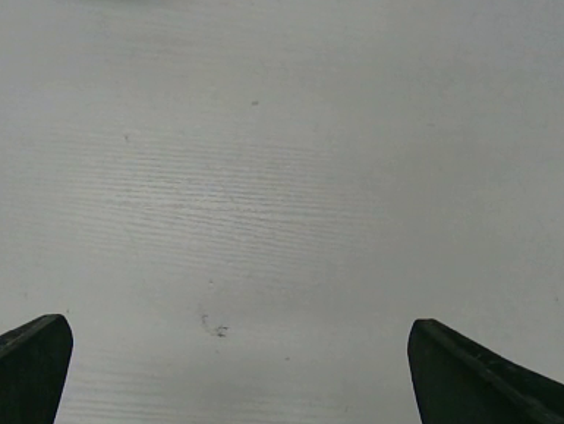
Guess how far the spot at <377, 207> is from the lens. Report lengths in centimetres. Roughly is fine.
33 centimetres
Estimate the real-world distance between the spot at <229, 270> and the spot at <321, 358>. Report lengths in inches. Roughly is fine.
3 inches
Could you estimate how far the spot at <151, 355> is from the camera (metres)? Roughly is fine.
0.31 metres
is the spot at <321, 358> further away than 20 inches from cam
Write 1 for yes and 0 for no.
0
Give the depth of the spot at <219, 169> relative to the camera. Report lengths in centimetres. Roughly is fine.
32 centimetres
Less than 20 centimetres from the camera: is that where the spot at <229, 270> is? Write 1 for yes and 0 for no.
0
